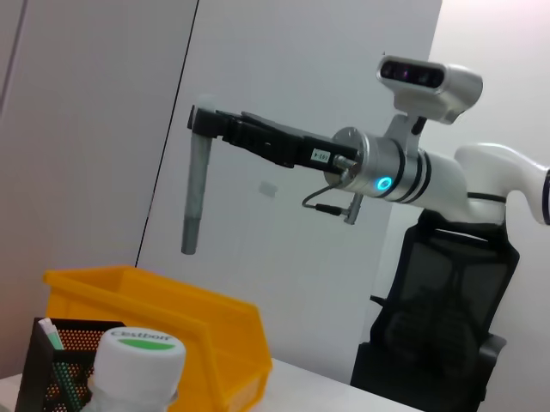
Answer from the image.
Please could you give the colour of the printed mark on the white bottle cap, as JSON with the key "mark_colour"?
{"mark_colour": "green"}

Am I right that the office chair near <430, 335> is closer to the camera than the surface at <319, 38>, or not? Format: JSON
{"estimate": false}

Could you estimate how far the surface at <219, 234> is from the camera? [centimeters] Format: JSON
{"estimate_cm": 89}

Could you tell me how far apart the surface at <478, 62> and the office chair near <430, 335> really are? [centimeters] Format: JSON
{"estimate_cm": 124}

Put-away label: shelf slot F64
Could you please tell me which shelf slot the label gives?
Slot F64

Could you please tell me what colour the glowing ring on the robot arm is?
Bright blue

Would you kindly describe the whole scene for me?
A silver and black robot arm with a camera unit on top reaches across the view in front of pale walls. Below it are an open yellow bin, a black mesh holder and a bottle with a white cap. A black office chair stands behind the arm on the right.

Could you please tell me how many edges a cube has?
A cube has twelve edges.

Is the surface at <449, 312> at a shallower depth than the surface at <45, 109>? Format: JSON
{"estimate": false}

